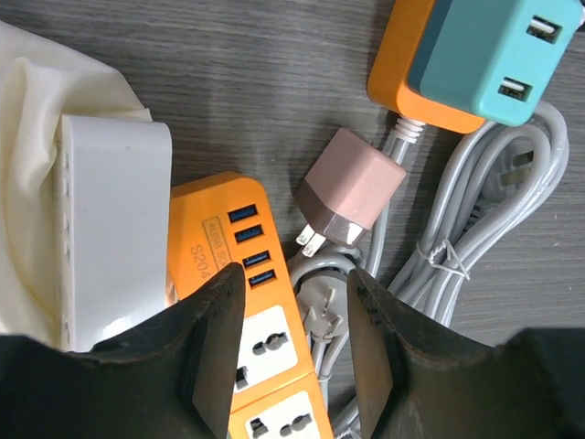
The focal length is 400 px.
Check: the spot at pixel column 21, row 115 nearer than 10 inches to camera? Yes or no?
yes
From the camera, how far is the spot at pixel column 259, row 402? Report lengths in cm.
Depth: 18.7 centimeters.
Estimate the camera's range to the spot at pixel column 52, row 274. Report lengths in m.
That's 0.153 meters.
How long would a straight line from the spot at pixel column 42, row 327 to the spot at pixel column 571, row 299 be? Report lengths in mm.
That's roughly 355 millimeters.
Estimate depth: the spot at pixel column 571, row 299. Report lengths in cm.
Maybe 30.8 centimeters.
